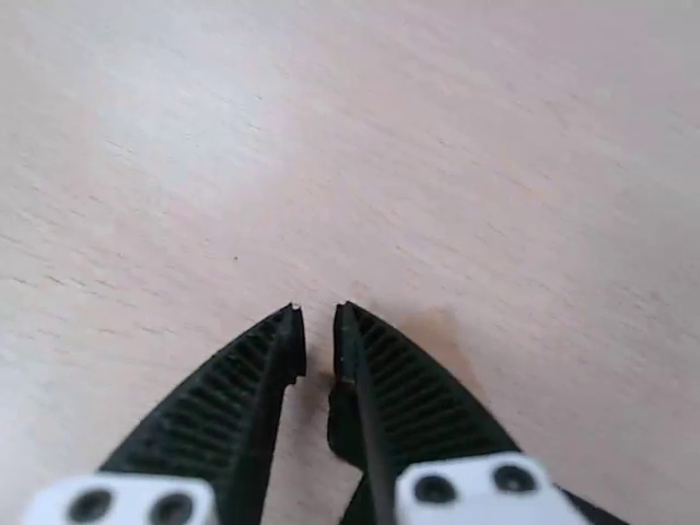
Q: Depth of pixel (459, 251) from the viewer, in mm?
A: I'd estimate 145 mm.
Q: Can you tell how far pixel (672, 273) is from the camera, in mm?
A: About 144 mm.
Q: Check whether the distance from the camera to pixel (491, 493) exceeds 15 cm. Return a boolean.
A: False
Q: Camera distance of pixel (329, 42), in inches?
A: 6.3 in or so.
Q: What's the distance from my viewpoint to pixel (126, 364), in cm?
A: Close to 13.1 cm.
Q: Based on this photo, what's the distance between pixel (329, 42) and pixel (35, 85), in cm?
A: It comes to 9.2 cm.
